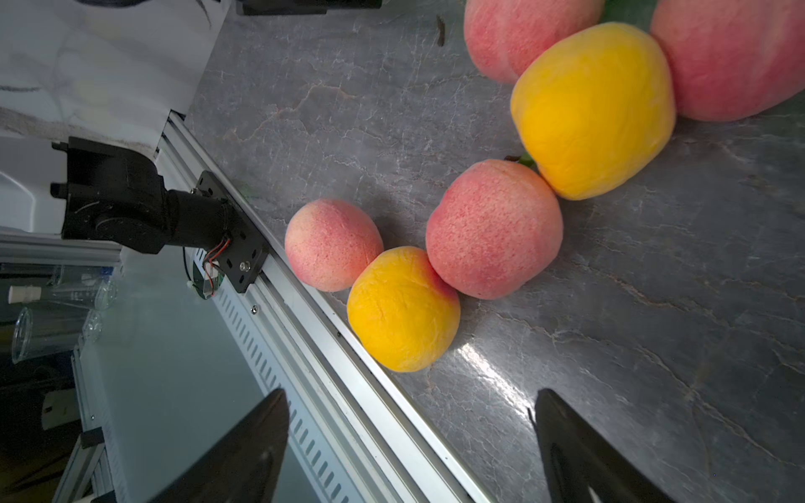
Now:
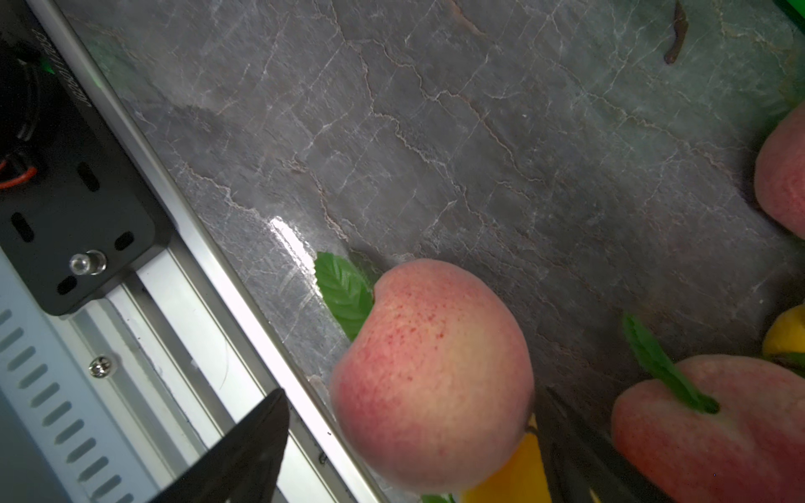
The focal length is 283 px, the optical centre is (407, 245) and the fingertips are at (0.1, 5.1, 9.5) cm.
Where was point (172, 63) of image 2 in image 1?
[262, 181]
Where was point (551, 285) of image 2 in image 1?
[415, 192]
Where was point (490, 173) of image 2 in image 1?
[374, 153]
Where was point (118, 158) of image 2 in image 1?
[250, 225]
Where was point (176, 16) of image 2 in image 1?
[261, 163]
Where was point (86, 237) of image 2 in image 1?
[244, 257]
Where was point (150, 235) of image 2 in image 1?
[261, 248]
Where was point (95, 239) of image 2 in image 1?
[246, 256]
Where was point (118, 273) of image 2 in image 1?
[255, 269]
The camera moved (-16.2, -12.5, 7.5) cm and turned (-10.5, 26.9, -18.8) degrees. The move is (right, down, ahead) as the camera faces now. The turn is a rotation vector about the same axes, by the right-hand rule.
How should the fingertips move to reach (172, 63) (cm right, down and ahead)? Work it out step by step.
Match in image 1: (262, 181)
Lens distortion: small
With the camera's turn undone = (262, 181) rotated by (10.5, -26.9, 18.8) degrees = (54, -29)
Disparity in x = 54 − 172 = -118 px
Pixels from centre = 54 − 407 = -353 px
Depth = (focal length × move right − pixels from centre × move ahead) / disparity = (283 × (-16.2) − (-353) × 7.5) / (-118) = (-4584.6 − (-2647.5)) / (-118) = -1937.1 / (-118) = 16.4 cm
Right of the camera ≈ -13.7 cm
Down from the camera ≈ -9.9 cm
Offset = (right, down, depth) − fingertips = (-13.7, -9.9, 16.4) − (0.1, 5.1, 9.5) = (-13.8, -15.0, 6.9) cm
Between the fingers? no
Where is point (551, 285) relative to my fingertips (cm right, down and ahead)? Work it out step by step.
Match in image 1: (415, 192)
Lens distortion: small
With the camera's turn undone = (415, 192) rotated by (10.5, -26.9, 18.8) degrees = (302, 111)
Disparity in x = 302 − 551 = -249 px
Pixels from centre = 302 − 407 = -105 px
Depth = (focal length × move right − pixels from centre × move ahead) / disparity = (283 × (-16.2) − (-105) × 7.5) / (-249) = (-4584.6 − (-787.5)) / (-249) = -3797.1 / (-249) = 15.2 cm
Right of the camera ≈ 7.7 cm
Down from the camera ≈ 2.0 cm
Offset = (right, down, depth) − fingertips = (7.7, 2.0, 15.2) − (0.1, 5.1, 9.5) = (7.6, -3.1, 5.7) cm
Between the fingers? no
